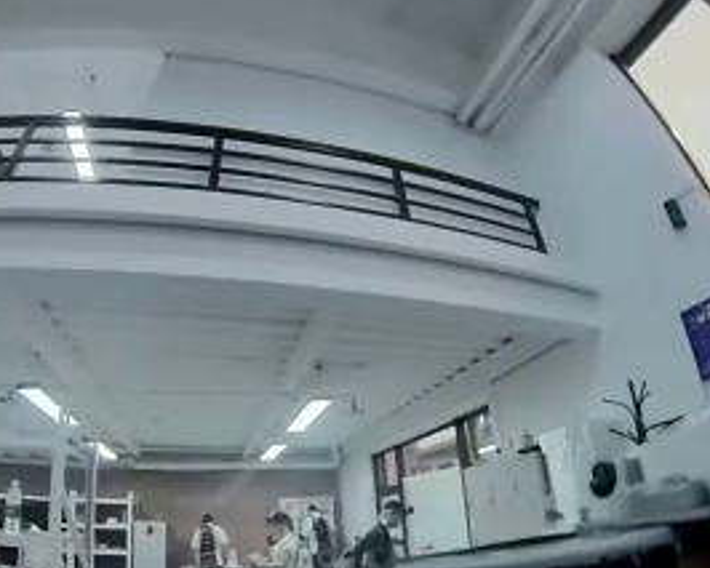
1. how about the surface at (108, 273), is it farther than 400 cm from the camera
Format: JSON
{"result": false}
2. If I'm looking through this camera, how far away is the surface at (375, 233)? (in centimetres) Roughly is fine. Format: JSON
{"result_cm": 229}
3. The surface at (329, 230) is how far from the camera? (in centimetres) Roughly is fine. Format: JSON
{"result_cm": 219}
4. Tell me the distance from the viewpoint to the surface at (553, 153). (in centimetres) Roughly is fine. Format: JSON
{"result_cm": 355}
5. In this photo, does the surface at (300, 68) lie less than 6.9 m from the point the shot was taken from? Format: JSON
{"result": true}
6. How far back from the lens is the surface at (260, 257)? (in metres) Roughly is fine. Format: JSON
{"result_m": 2.05}
